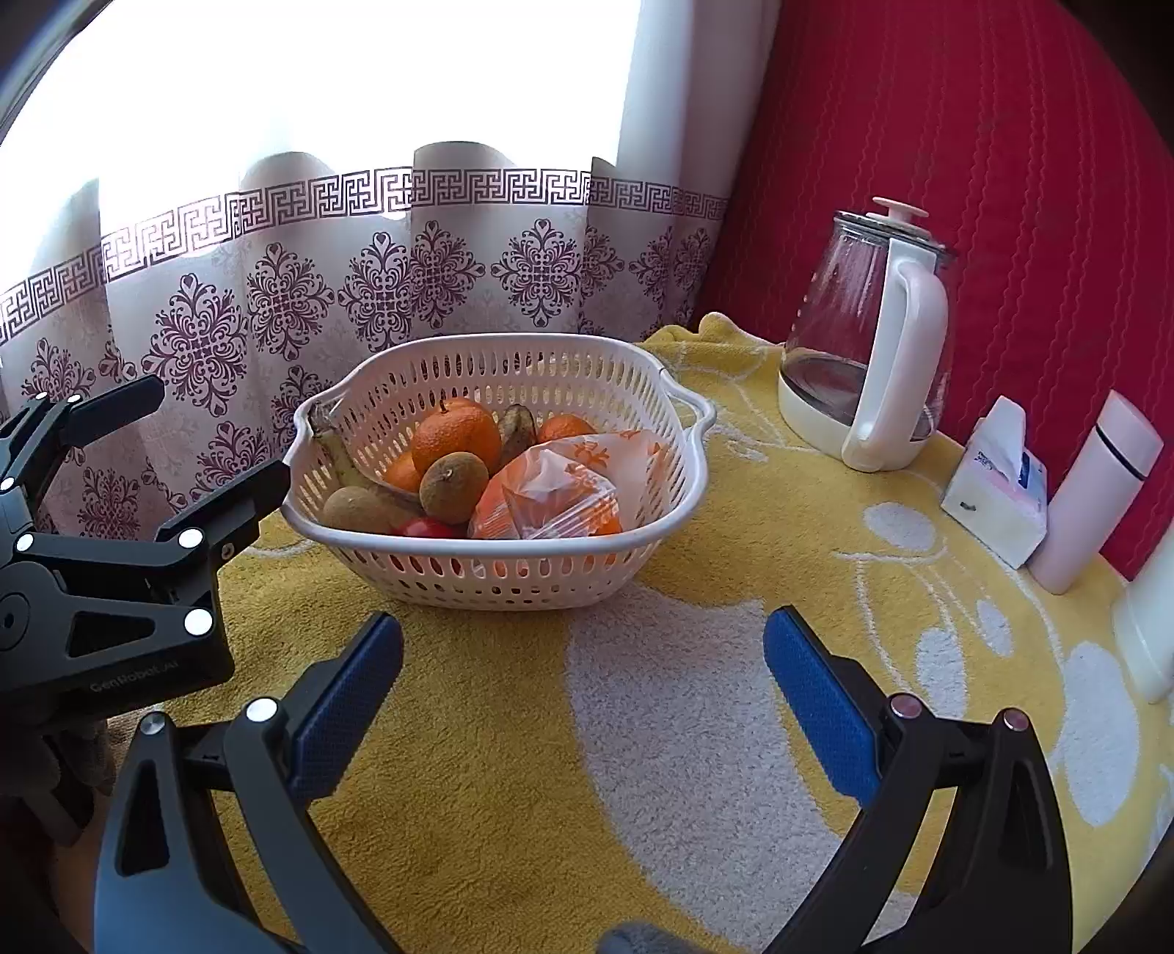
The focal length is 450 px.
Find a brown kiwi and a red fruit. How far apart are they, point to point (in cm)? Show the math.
Brown kiwi: at (454, 481), depth ≈ 16.1 cm
Red fruit: at (425, 521), depth ≈ 16.3 cm
Offset in the image plane ≈ 1.9 cm
Depth offset = 16.3 − 16.1 = 0.2 cm
Total distance = √(offset in the image plane² + depth offset²) = √(1.9² + 0.2²) = 1.9 cm
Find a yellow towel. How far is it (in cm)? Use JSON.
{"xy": [552, 776], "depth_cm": 13.7}
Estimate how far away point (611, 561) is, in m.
0.144
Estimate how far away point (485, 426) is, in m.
0.189
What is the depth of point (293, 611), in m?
0.164
